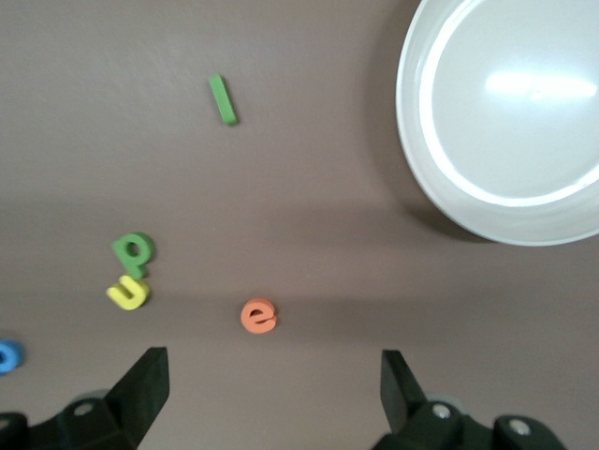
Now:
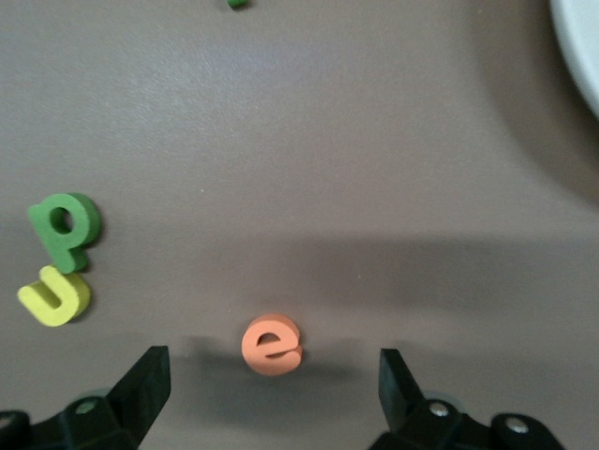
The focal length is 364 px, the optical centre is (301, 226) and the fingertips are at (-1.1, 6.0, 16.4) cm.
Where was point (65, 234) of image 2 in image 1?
[134, 257]
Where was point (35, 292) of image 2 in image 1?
[117, 290]
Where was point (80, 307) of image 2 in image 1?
[145, 298]
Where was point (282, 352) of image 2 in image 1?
[265, 319]
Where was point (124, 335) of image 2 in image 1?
[172, 313]
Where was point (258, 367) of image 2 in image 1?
[251, 329]
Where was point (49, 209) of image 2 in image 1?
[124, 243]
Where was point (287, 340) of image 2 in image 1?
[267, 313]
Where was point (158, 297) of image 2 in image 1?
[190, 290]
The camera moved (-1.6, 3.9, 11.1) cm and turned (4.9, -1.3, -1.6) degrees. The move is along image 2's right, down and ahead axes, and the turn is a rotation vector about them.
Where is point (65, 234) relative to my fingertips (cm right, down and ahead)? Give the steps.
Match in image 1: (134, 257)
Lens distortion: small
Without the rotation = (134, 257) rotated by (-4.9, 1.3, 1.6) degrees = (141, 284)
Parallax in x = 141 - 65 = 76 px
Pixels from centre = 141 - 301 = -160 px
Depth = (focal length · move right - pixels from centre · move ahead) / parallax = (364 · (-1.6) - (-160) · 11.1) / 76 = (-582.4 - (-1776)) / 76 = 1193.6 / 76 = 15.7 cm
Right of the camera ≈ -10.3 cm
Down from the camera ≈ 0.4 cm
Offset = (right, down, depth) - fingertips = (-10.3, 0.4, 15.7) - (-1.1, 6.0, 16.4) = (-9.2, -5.6, -0.7) cm
Would the fingertips close on that exact spot? no
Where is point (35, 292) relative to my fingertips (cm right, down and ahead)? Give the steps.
Match in image 1: (117, 290)
Lens distortion: small
Without the rotation = (117, 290) rotated by (-4.9, 1.3, 1.6) degrees = (122, 317)
Parallax in x = 122 - 35 = 87 px
Pixels from centre = 122 - 301 = -179 px
Depth = (focal length · move right - pixels from centre · move ahead) / parallax = (364 · (-1.6) - (-179) · 11.1) / 87 = (-582.4 - (-1986.9)) / 87 = 1404.5 / 87 = 16.1 cm
Right of the camera ≈ -12.0 cm
Down from the camera ≈ 3.0 cm
Offset = (right, down, depth) - fingertips = (-12.0, 3.0, 16.1) - (-1.1, 6.0, 16.4) = (-10.9, -3.0, -0.3) cm
Would the fingertips close on that exact spot? no
